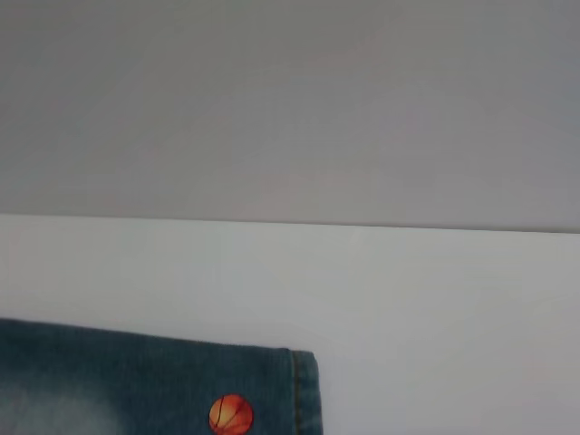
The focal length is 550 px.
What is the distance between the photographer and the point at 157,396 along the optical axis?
344mm

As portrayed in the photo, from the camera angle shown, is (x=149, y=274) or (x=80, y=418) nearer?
(x=80, y=418)

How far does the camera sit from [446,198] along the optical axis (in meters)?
0.463

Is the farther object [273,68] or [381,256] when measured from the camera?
[381,256]

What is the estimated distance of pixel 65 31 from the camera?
331 mm

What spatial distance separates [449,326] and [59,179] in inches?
12.42

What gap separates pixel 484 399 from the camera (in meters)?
0.372

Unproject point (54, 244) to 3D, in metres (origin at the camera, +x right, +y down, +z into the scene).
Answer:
(-0.188, 0.020, 0.432)

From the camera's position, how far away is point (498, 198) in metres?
0.461

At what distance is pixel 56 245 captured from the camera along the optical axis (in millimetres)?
432

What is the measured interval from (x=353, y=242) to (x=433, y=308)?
0.284ft

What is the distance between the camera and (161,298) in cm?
40.4

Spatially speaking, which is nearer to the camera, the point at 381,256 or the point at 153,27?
the point at 153,27

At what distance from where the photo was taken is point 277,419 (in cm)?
34.0

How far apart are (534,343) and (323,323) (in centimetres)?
15.6

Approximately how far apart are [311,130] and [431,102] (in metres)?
0.087

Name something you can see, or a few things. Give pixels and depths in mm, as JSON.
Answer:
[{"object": "orange ball", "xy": [230, 414], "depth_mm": 340}]

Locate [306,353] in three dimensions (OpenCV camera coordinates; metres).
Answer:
(0.007, 0.091, 0.369)
